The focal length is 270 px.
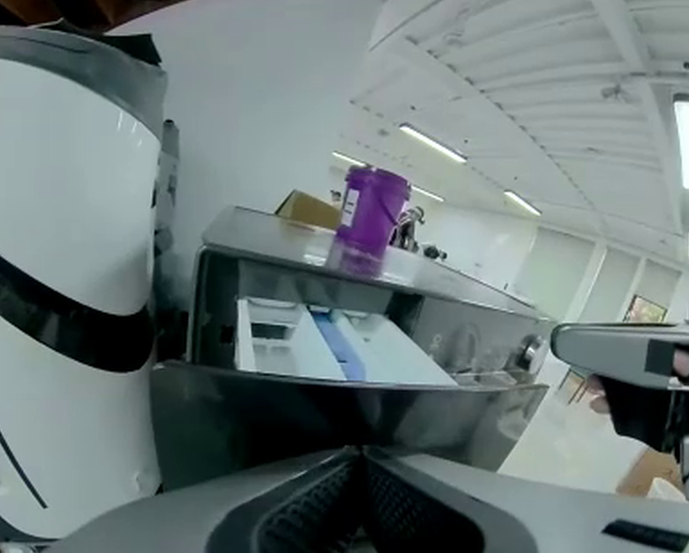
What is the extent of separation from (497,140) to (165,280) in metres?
3.979

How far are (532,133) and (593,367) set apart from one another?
12.230ft

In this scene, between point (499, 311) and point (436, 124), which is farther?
point (436, 124)

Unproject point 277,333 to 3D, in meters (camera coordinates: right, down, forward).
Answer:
(-0.062, 0.051, 0.239)

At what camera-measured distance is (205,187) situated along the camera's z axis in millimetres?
1379

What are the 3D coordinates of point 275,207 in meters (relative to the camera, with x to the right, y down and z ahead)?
(-0.411, -0.416, 1.590)

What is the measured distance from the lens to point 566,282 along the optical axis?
4.525m

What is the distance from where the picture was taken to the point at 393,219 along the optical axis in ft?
2.163

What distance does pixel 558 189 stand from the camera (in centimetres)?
358.2

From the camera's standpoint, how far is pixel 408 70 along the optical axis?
2463 mm

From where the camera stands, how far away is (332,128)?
1.564 meters

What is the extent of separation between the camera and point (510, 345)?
351 mm

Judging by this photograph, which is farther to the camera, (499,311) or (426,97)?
(426,97)

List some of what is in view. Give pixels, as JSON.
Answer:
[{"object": "drawer", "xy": [316, 342]}]

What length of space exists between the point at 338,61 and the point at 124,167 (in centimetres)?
159.8

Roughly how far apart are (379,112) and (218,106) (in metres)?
3.174

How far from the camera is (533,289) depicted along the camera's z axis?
16.518 ft

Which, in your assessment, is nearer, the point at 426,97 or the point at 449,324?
the point at 449,324
